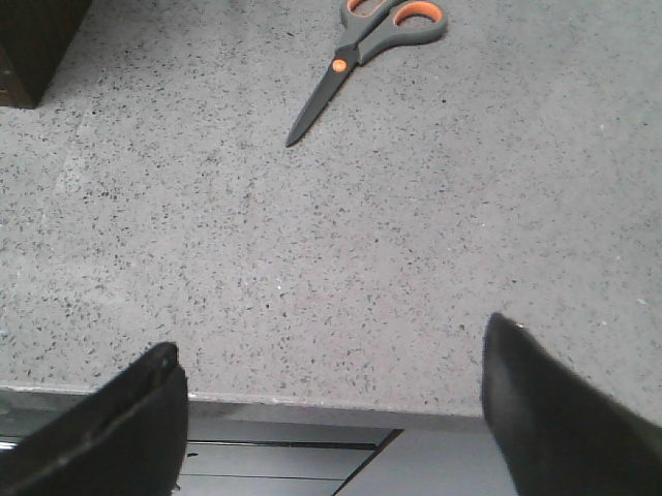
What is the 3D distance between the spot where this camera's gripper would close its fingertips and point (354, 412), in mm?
144

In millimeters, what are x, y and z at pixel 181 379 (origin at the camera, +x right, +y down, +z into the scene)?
(-32, 31, 111)

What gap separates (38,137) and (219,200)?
0.118 m

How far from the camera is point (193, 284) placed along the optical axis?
0.271m

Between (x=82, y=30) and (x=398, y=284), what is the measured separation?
286mm

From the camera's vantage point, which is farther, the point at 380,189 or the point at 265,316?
the point at 380,189

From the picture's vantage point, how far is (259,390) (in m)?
0.246

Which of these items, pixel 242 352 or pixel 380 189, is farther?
pixel 380 189

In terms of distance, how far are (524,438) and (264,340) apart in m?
0.178

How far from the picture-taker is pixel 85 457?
0.237ft

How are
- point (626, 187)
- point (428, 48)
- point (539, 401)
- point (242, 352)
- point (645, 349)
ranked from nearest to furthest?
point (539, 401) < point (242, 352) < point (645, 349) < point (626, 187) < point (428, 48)

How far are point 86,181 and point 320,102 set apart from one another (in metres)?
0.156

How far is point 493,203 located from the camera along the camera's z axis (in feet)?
1.052

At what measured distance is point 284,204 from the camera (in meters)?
0.305

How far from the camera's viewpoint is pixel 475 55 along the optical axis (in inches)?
15.63

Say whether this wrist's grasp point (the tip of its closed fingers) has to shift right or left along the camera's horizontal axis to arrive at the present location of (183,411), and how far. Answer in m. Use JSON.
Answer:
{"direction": "left", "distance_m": 0.034}

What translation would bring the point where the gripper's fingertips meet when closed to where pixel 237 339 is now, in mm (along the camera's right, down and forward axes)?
(-49, 20, 142)

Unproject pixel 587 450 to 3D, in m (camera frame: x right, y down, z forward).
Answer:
(0.037, 0.031, 0.074)

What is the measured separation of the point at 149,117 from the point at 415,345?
217mm

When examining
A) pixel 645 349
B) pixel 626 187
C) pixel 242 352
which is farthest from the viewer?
pixel 626 187

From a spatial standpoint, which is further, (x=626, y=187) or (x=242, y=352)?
(x=626, y=187)

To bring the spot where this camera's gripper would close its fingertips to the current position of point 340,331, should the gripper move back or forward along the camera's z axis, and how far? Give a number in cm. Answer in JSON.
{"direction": "forward", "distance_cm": 14.9}

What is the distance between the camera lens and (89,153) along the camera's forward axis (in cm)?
30.9

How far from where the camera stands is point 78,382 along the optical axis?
240 millimetres

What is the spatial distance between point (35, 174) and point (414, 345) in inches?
9.26

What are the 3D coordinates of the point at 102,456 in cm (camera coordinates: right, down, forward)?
(-3.4, 3.3, 7.7)

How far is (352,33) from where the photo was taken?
38.6 centimetres
